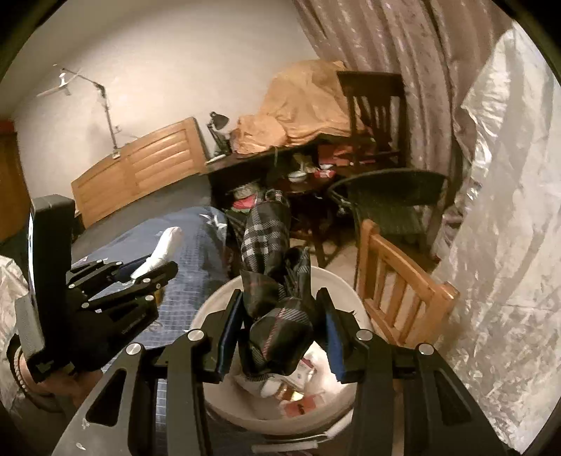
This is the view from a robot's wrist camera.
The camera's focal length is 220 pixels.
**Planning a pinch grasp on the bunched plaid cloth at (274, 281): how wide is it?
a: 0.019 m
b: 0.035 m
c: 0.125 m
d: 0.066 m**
b

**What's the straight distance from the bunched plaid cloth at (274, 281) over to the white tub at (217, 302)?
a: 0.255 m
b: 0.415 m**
a

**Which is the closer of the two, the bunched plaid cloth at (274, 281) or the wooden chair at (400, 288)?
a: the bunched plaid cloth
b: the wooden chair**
a

